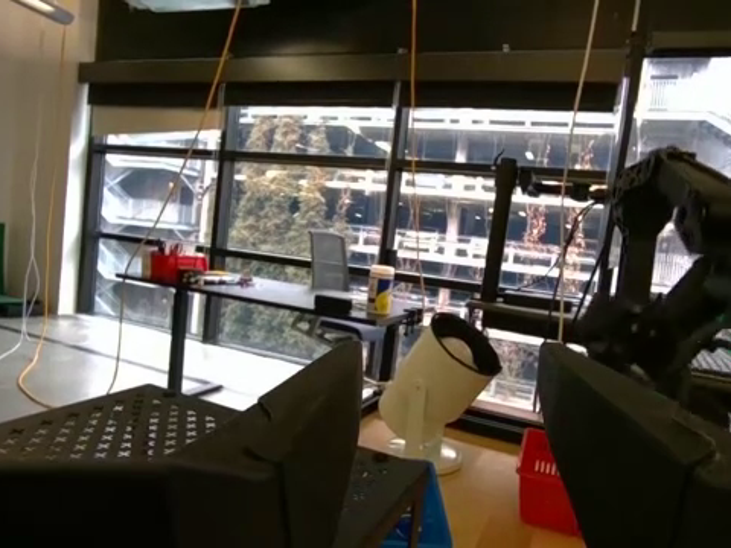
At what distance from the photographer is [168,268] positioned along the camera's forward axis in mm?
2619

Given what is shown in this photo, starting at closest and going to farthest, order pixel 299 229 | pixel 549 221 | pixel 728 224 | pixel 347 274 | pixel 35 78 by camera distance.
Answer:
pixel 728 224 < pixel 549 221 < pixel 347 274 < pixel 299 229 < pixel 35 78

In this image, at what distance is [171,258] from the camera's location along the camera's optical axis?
2607mm

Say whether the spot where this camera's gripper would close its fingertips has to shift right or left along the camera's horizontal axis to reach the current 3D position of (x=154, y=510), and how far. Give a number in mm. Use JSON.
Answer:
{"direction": "left", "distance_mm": 34}

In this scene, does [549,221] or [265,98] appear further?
[265,98]

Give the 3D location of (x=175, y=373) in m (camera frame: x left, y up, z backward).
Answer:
(1.128, -0.599, -3.032)

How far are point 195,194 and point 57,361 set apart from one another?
149.7cm

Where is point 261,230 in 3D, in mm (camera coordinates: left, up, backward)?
(755, 316, -3682)

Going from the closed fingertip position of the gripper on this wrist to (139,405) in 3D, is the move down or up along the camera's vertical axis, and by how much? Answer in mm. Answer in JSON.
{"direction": "down", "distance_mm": 71}

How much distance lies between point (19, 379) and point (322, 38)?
286.0 centimetres

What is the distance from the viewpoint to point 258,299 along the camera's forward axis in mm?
2261

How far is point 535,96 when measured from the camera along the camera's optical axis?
9.407 feet

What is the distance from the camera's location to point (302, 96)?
11.446ft

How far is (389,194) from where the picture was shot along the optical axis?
328.1 centimetres

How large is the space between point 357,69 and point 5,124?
2782mm

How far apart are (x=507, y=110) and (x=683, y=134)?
986 millimetres

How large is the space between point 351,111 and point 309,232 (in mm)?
862

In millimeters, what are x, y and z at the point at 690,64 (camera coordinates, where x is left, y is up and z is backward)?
(-1785, 1152, -2565)

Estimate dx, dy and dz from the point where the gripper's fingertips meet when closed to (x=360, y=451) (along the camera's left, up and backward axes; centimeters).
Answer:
(2.2, -9.1, -19.9)

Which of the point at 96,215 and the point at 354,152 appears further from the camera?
the point at 96,215

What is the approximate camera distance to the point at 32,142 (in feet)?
13.40

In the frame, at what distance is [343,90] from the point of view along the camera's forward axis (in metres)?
3.37

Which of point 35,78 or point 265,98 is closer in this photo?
point 265,98

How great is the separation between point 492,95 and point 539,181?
1.85 m

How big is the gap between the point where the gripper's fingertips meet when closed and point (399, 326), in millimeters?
2201

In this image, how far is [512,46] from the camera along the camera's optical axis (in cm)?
282.2

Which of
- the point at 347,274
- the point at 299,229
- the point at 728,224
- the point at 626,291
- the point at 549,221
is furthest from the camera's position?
the point at 299,229
